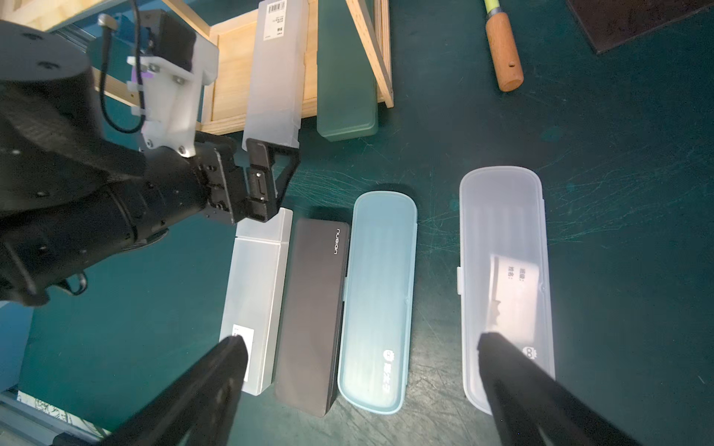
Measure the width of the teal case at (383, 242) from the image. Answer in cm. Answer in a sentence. That'd be about 7.5 cm.
